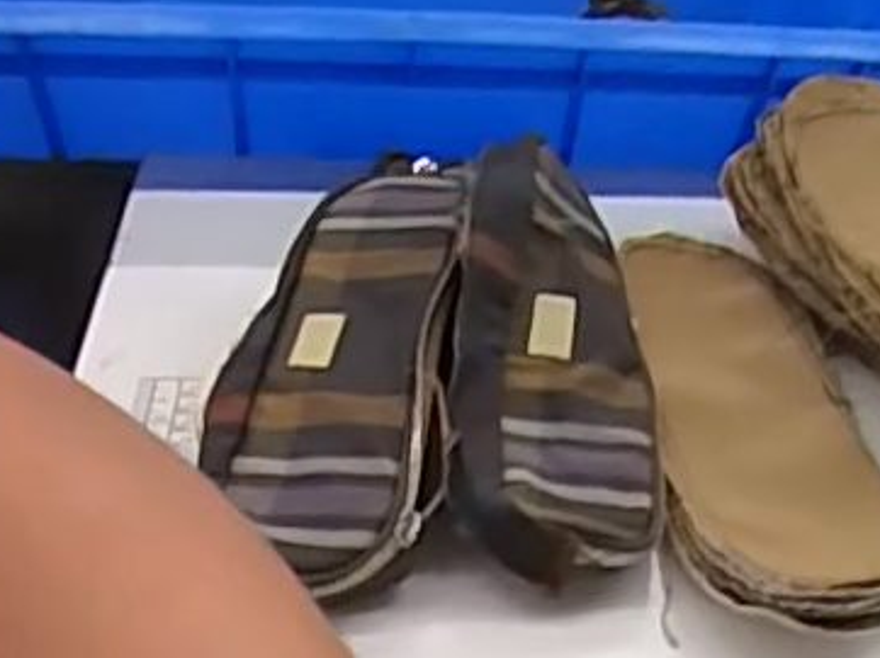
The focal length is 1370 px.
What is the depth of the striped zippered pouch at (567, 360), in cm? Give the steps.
Opposite edges: (544, 142), (544, 586)
Physical span ≈ 15.5 cm
Span in pixels = 586 − 142 = 444 px
Distance = focal length × physical span / span in pixels = 1370 × 15.5 / 444 = 47.8 cm
